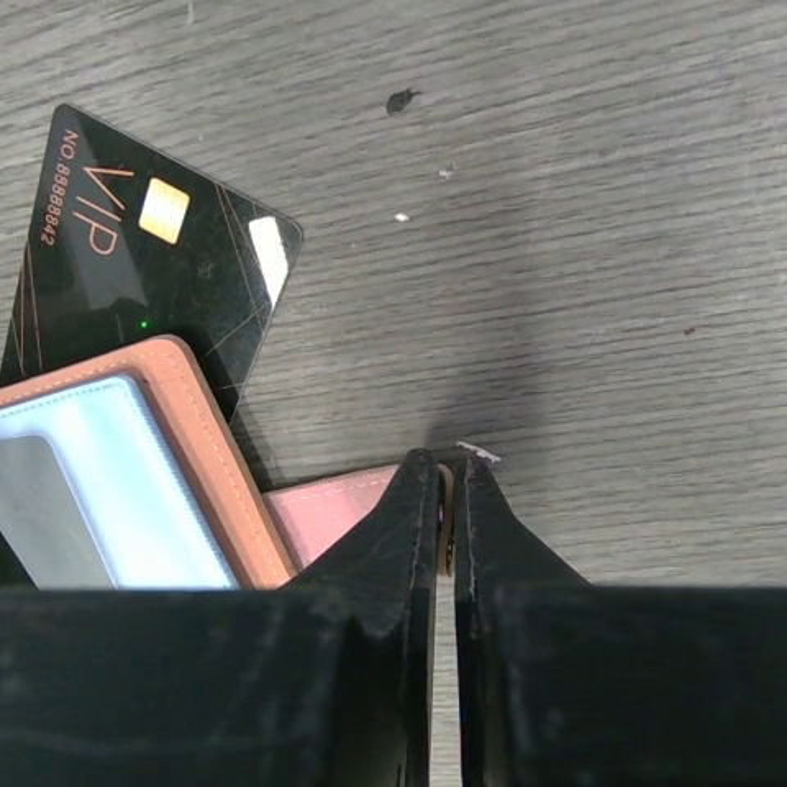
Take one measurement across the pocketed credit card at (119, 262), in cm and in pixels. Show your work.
Real span ≈ 5.6 cm
Edges: (27, 243), (277, 297)
Apparent span = √((277 - 27)² + (297 - 243)²) = 256 px
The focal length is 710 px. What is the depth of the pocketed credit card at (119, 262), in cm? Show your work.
Depth = focal length · real span / apparent span = 710 · 5.6 / 256 = 15.5 cm
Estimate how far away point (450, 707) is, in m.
0.183
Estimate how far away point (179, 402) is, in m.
0.153
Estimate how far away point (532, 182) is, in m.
0.129
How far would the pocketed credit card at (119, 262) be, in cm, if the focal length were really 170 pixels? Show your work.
Depth = focal length · real span / apparent span = 170 · 5.6 / 256 = 3.7 cm
